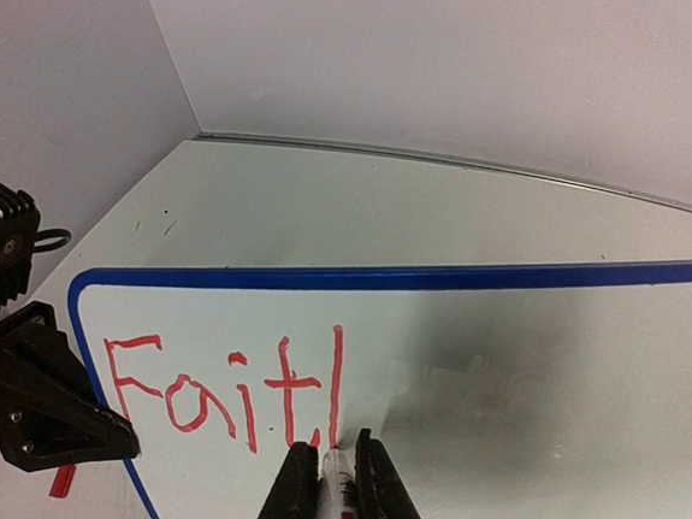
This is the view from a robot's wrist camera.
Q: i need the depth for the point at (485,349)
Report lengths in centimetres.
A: 11.4cm
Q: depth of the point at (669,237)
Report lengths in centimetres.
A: 33.9cm
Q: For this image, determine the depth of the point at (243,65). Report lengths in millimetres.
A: 548mm
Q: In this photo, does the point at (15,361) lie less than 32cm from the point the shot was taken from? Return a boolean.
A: True
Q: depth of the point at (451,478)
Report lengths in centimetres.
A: 12.8cm
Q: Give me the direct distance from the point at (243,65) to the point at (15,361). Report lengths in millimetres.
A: 519mm
